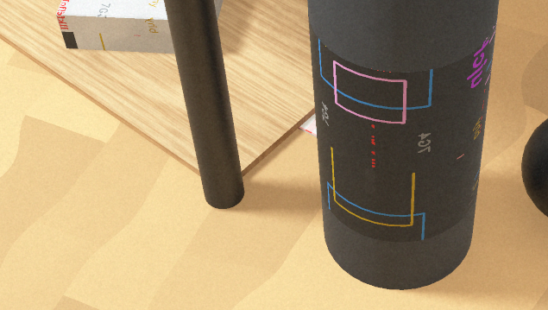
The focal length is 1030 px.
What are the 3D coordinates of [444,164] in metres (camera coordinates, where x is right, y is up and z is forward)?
(0.073, -0.004, 0.436)

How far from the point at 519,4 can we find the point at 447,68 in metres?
0.259

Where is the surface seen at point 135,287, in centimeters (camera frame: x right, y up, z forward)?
(-6.9, -6.7, 51.6)

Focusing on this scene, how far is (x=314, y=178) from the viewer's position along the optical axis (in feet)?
1.814

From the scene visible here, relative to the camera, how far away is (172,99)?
591 millimetres

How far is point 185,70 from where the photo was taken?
46.7 cm

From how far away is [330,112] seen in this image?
430 millimetres

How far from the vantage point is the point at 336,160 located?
17.69 inches

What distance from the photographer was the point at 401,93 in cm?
39.8

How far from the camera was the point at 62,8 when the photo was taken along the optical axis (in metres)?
0.607

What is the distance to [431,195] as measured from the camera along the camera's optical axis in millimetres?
449

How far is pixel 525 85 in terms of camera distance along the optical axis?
1.920 ft

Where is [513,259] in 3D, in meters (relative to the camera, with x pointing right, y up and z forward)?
(0.119, -0.052, 0.509)
